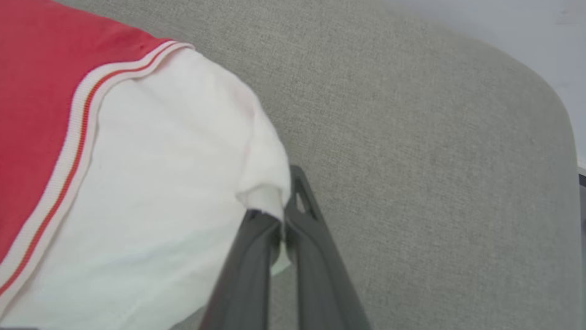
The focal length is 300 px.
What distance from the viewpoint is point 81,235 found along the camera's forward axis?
14.7 cm

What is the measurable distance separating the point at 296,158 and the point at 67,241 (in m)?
0.14

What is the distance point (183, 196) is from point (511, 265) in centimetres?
24.0

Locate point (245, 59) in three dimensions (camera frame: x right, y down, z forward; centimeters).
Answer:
(-3.5, -7.8, 21.7)

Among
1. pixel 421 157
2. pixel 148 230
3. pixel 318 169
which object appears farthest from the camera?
pixel 421 157

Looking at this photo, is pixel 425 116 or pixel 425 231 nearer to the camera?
pixel 425 231

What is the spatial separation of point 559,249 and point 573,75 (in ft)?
1.15

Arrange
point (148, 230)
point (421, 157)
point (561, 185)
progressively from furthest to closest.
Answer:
point (561, 185) → point (421, 157) → point (148, 230)

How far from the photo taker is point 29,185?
151mm

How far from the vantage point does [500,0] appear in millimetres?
376

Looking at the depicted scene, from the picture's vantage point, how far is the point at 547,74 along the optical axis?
0.45 metres

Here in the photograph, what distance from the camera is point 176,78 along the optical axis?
0.17 metres

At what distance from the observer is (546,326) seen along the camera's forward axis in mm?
222

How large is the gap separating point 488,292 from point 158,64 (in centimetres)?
27.0

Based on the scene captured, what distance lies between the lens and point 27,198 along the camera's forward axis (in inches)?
5.85

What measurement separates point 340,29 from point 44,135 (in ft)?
0.74

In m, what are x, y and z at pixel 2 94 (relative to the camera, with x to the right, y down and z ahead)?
(-0.169, -0.041, 0.159)

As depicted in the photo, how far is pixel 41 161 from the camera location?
0.15m

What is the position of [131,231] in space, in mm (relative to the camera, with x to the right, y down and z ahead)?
(-81, 33, 146)

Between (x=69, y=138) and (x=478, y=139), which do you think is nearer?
(x=69, y=138)

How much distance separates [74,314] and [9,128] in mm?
110

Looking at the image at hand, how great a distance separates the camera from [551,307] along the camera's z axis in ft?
0.74

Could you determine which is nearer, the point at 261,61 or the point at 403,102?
the point at 261,61
